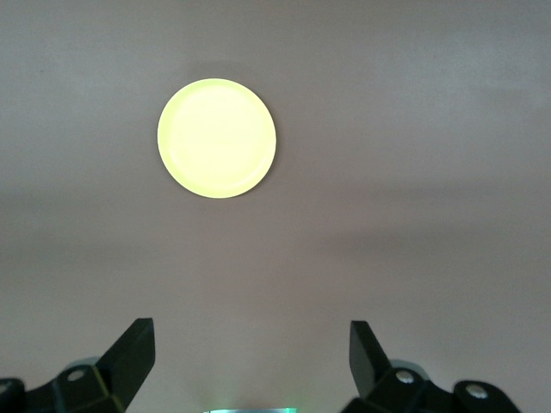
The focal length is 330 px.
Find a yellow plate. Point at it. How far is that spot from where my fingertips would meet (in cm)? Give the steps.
Where the fingertips would meet: at (255, 329), depth: about 16.4 cm
Yellow plate: at (217, 131), depth: about 53.3 cm
Forward = object depth - fingertip depth = 53.3 - 16.4 = 36.9 cm
Right of the fingertips: about -8.6 cm
Down from the fingertips: about -18.2 cm
Distance = sqrt(forward^2 + right^2 + down^2) = sqrt(36.9^2 + (-8.6)^2 + (-18.2)^2) = 42.0 cm
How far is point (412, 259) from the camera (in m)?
0.61
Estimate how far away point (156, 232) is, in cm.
57.6
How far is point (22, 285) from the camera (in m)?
0.59
